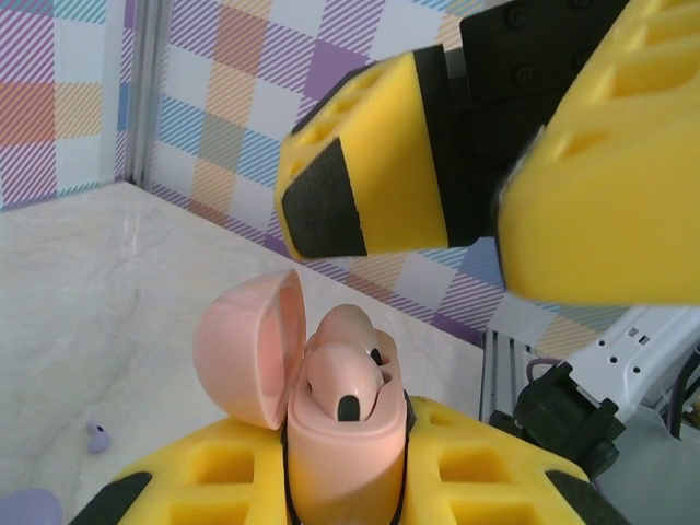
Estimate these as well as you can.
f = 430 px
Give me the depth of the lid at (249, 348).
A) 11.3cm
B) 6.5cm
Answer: B)
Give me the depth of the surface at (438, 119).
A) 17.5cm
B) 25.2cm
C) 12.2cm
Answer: C)
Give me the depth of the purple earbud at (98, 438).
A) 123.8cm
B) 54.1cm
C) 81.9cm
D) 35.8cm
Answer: D)
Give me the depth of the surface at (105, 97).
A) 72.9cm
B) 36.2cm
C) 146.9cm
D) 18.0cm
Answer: A)
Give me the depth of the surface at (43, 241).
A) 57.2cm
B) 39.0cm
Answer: A)
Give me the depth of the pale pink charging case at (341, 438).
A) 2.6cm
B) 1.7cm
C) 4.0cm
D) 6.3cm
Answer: D)
